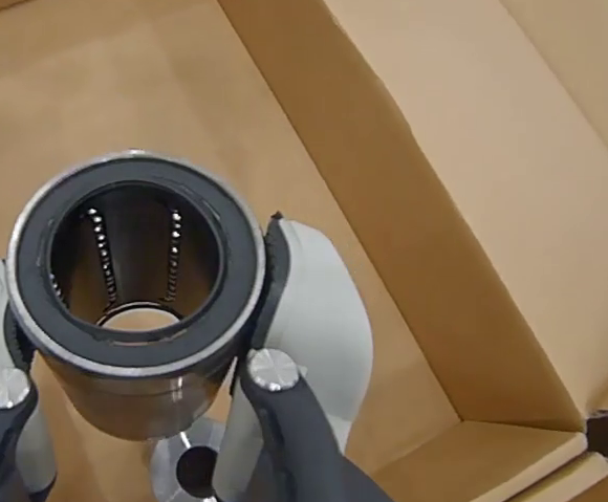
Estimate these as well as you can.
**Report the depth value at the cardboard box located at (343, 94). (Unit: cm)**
23.9 cm

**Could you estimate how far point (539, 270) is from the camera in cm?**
22.4 cm

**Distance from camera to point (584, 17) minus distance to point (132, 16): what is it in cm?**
10.1 cm

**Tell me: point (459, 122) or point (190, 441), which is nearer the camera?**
point (190, 441)

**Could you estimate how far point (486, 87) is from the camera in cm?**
28.2 cm

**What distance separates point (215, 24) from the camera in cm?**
28.4 cm

